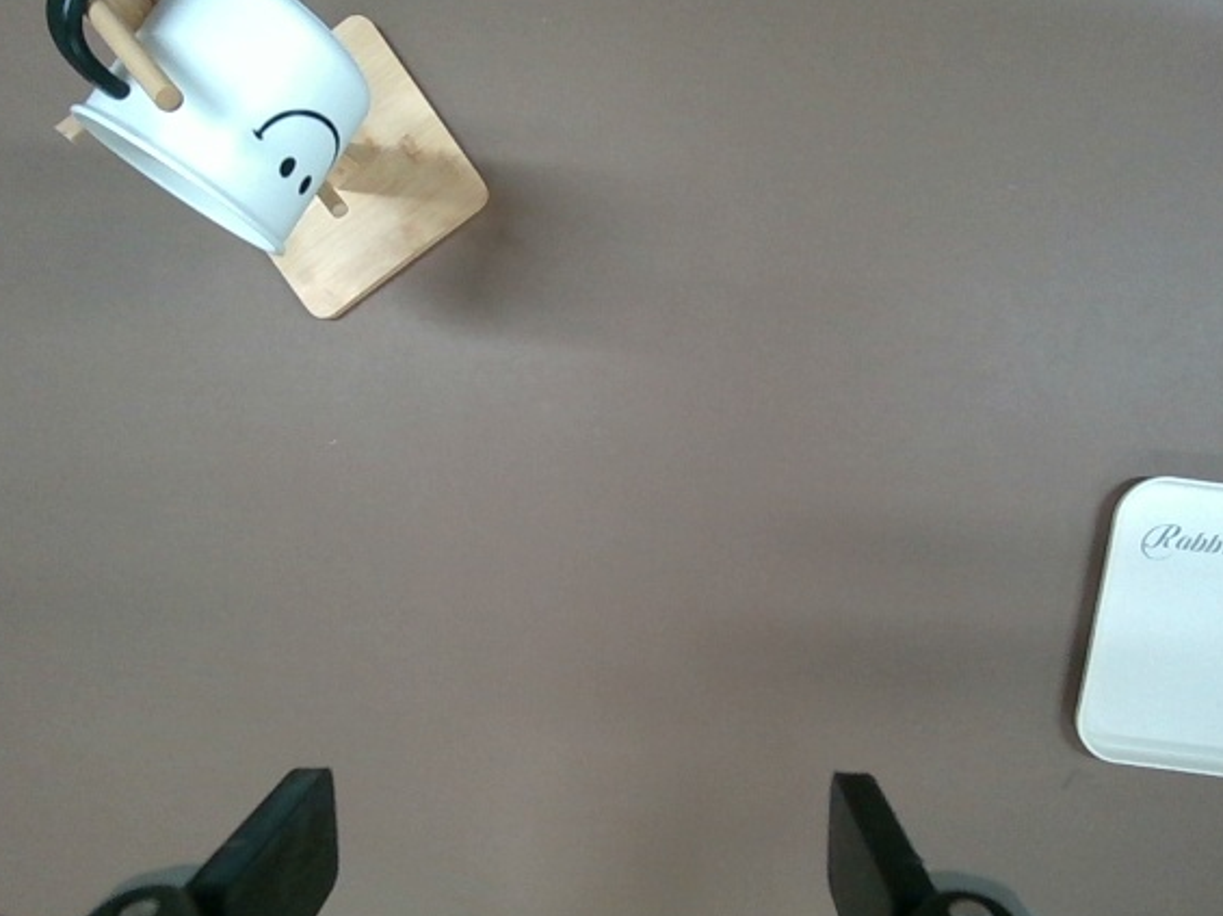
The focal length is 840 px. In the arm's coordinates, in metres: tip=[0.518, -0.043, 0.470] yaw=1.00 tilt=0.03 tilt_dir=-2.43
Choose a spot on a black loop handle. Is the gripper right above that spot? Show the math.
Black loop handle: pixel (61, 9)
Going straight down, the gripper lands at: (642, 533)
Gap right in the image ≈ -0.199 m
Gap up in the image ≈ 0.232 m
Image right, in the arm's axes = (cos(yaw), sin(yaw)) = (cos(1.00), sin(1.00)) = (0.540, 0.841)
Image up, in the arm's axes = (-sin(yaw), cos(yaw)) = (-0.841, 0.540)
Move = gap right · image right + gap up · image up = -0.199 · (0.540, 0.841) + 0.232 · (-0.841, 0.540) = (-0.303, -0.042) m
Goal = tip + move = (0.518, -0.043) + (-0.303, -0.042) = (0.215, -0.085) m
Length of the move = √((-0.303)² + (-0.042)²) = 0.306 m
Lined up (within 0.02 m)? 0.306 ≥ 0.02, so no
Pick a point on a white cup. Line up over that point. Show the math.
White cup: pixel (273, 89)
Going straight down, the gripper lands at: (642, 533)
Gap right in the image ≈ -0.141 m
Gap up in the image ≈ 0.220 m
Image right, in the arm's axes = (cos(yaw), sin(yaw)) = (cos(1.00), sin(1.00)) = (0.540, 0.841)
Image up, in the arm's axes = (-sin(yaw), cos(yaw)) = (-0.841, 0.540)
Move = gap right · image right + gap up · image up = -0.141 · (0.540, 0.841) + 0.220 · (-0.841, 0.540) = (-0.261, 0.000) m
Goal = tip + move = (0.518, -0.043) + (-0.261, 0.000) = (0.257, -0.043) m
Length of the move = √((-0.261)² + 0.000²) = 0.261 m
Lined up already (within 0.02 m)? 0.261 ≥ 0.02, so no
